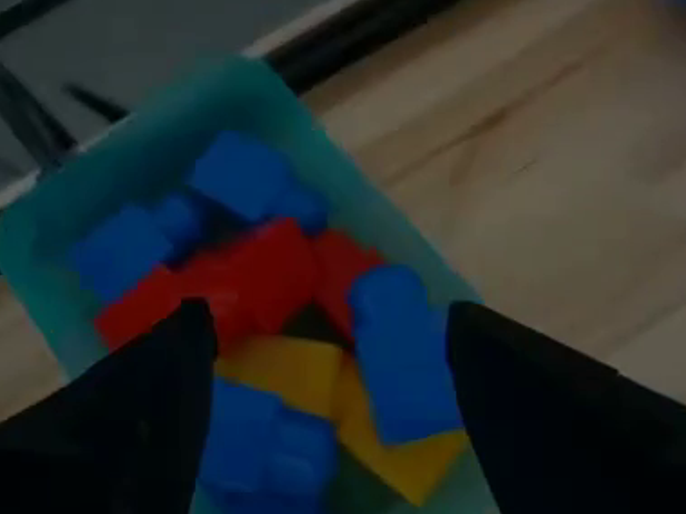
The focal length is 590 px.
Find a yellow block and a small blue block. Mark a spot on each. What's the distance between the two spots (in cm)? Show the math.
Yellow block: at (413, 466), depth ≈ 20.3 cm
Small blue block: at (239, 176), depth ≈ 25.1 cm
Offset in the image plane ≈ 12.3 cm
Depth offset = 25.1 - 20.3 = 4.8 cm
Total distance = sqrt(offset in the image plane^2 + depth offset^2) = sqrt(12.3^2 + 4.8^2) = 13.2 cm
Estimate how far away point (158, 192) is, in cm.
26.1
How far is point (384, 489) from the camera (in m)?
0.224
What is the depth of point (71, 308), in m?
0.233
